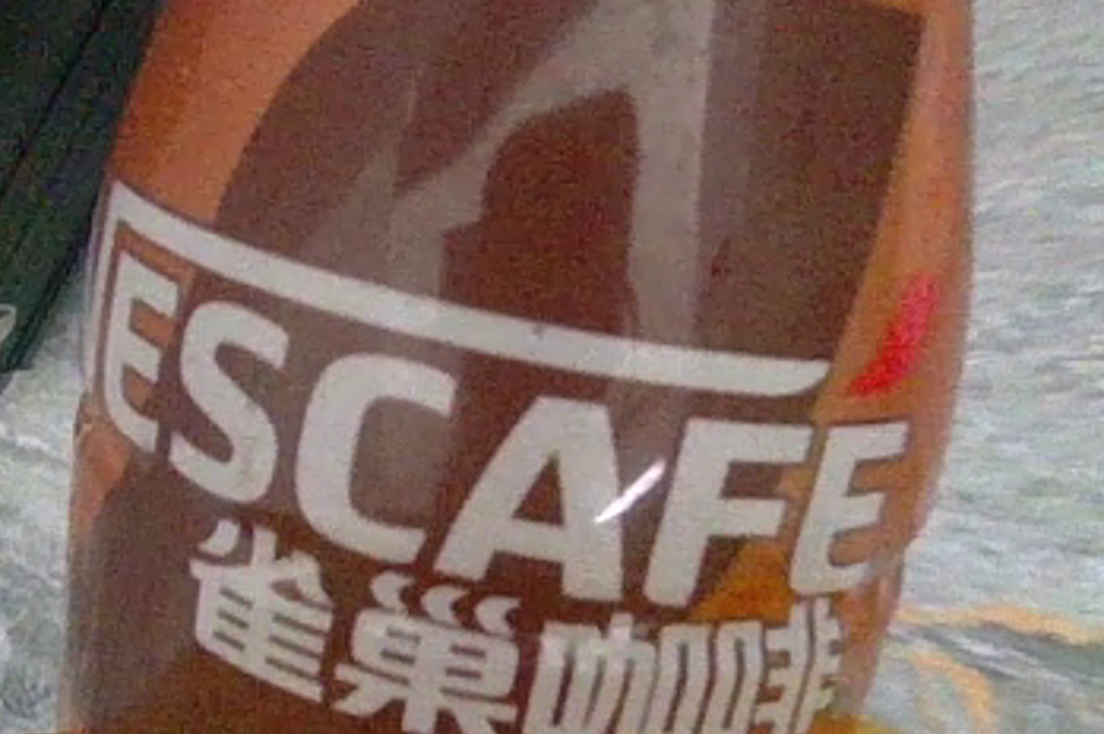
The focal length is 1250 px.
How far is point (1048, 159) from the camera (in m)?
0.181
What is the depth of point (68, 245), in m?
0.191
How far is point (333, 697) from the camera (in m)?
0.060
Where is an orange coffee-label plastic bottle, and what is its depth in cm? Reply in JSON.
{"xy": [529, 371], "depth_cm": 5.6}
